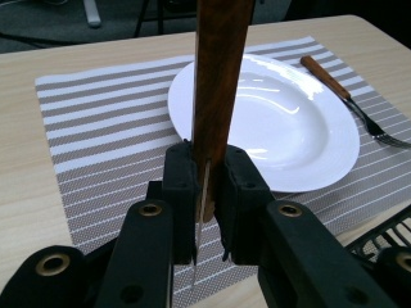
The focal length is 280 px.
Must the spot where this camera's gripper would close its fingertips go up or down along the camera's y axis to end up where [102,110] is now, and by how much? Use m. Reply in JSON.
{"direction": "up", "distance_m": 0.058}

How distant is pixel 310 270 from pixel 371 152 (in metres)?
0.348

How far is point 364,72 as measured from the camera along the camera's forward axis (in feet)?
1.520

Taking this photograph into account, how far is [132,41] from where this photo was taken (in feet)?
1.362

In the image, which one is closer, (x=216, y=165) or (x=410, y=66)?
(x=216, y=165)

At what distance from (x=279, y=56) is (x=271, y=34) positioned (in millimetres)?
72

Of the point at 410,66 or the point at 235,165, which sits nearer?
the point at 235,165

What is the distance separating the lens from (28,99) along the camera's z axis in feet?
1.008

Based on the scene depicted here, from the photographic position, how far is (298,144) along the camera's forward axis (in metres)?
0.324

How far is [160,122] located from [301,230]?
0.891 ft

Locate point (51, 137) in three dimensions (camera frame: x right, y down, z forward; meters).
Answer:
(-0.162, -0.017, 0.280)

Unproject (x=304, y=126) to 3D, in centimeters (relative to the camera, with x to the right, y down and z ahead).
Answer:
(11.6, -3.3, 34.0)

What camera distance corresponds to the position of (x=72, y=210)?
0.777 feet

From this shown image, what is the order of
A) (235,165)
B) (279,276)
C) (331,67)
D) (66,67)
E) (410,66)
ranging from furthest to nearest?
1. (410,66)
2. (331,67)
3. (66,67)
4. (235,165)
5. (279,276)

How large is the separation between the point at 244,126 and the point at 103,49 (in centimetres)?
23.4

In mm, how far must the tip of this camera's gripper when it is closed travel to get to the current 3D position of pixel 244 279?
154

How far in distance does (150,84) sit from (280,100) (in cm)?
16.7

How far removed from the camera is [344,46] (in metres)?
0.507

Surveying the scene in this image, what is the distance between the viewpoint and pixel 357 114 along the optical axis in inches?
15.35

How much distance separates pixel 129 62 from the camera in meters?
0.381

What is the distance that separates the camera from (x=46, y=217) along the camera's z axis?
22.9cm

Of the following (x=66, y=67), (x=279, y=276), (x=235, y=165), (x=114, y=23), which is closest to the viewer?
(x=279, y=276)

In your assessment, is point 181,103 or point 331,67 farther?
point 331,67

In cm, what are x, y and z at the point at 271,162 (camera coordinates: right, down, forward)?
(6.9, 0.9, 30.2)

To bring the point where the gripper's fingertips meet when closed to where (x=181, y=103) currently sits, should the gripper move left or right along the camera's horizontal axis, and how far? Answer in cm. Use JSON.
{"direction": "left", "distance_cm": 2.6}

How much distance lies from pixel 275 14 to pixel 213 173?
2149 mm

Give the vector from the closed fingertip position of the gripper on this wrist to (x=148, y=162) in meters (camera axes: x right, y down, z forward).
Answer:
(-0.059, 0.001, 0.169)
